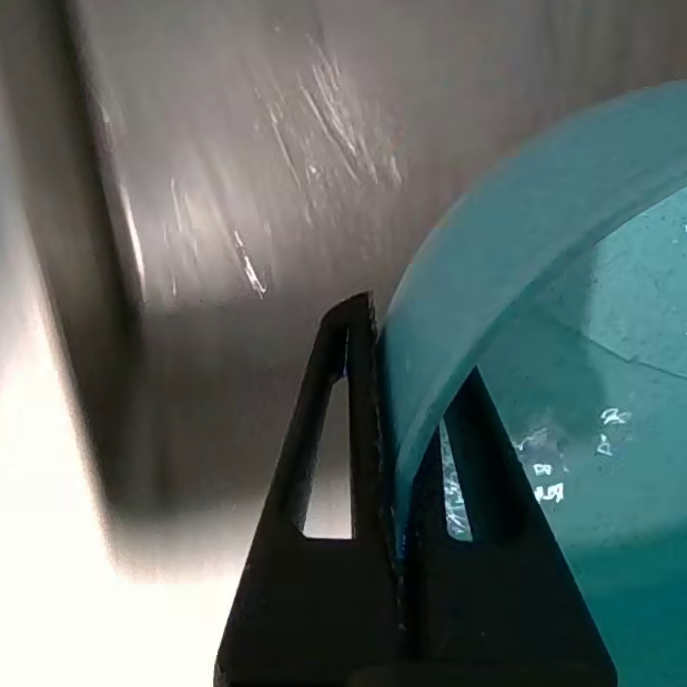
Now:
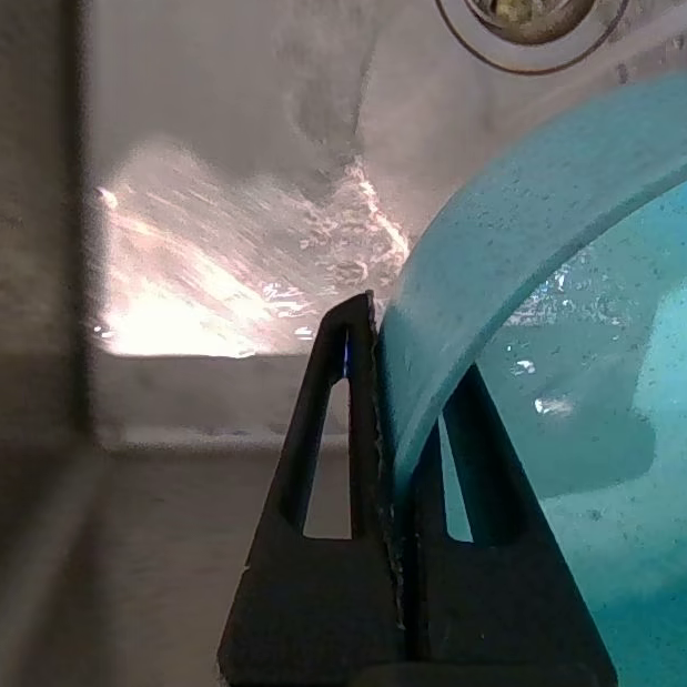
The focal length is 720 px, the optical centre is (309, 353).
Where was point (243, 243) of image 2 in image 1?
[234, 172]
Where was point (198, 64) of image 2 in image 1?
[170, 22]
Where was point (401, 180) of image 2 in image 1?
[357, 95]
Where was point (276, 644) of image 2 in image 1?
on the gripper
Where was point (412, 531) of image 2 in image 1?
on the gripper
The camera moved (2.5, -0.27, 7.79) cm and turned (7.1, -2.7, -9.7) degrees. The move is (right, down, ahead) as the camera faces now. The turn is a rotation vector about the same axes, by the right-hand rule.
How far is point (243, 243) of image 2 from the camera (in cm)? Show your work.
Match in image 1: (234, 172)
Lens distortion: small
Corrected for the turn = (234, 172) rotated by (-7.1, 2.7, 9.7) degrees = (293, 258)
Shift in x = 293 − 243 = 50 px
Pixels from centre = 293 − 309 = -16 px
Depth = (focal length × move right − pixels from centre × move ahead) / shift = (720 × 2.5 − (-16) × 7.79) / 50 = (1800 − (-124.64)) / 50 = 1924.64 / 50 = 38.5 cm
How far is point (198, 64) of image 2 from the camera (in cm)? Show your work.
Match in image 1: (170, 22)
Lens distortion: small
Corrected for the turn = (170, 22) rotated by (-7.1, 2.7, 9.7) degrees = (258, 111)
Shift in x = 258 − 198 = 60 px
Pixels from centre = 258 − 309 = -51 px
Depth = (focal length × move right − pixels from centre × move ahead) / shift = (720 × 2.5 − (-51) × 7.79) / 60 = (1800 − (-397.29)) / 60 = 2197.29 / 60 = 36.6 cm
